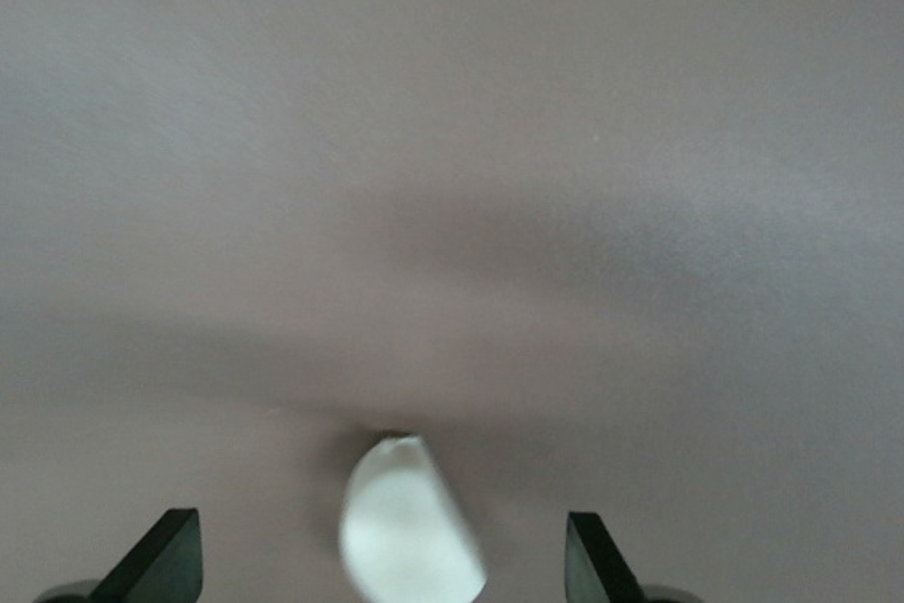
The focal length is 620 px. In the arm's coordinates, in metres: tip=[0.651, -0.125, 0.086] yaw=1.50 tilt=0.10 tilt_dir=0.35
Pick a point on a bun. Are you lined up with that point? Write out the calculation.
Bun: pixel (411, 531)
Spot straight below the gripper: (386, 438)
Error right in the picture ≈ 0.008 m
Error up in the picture ≈ -0.028 m
Picture right, in the arm's axes = (cos(yaw), sin(yaw)) = (cos(1.50), sin(1.50)) = (0.071, 0.997)
Picture up, in the arm's axes = (-sin(yaw), cos(yaw)) = (-0.997, 0.071)
Move = error right × picture right + error up × picture up = 0.008 × (0.071, 0.997) + (-0.028) × (-0.997, 0.071) = (0.028, 0.006) m
Goal = tip + move = (0.651, -0.125) + (0.028, 0.006) = (0.679, -0.119) m
Length of the move = √(0.028² + 0.006²) = 0.029 m
Lined up (within 0.02 m)? 0.029 ≥ 0.02, so no
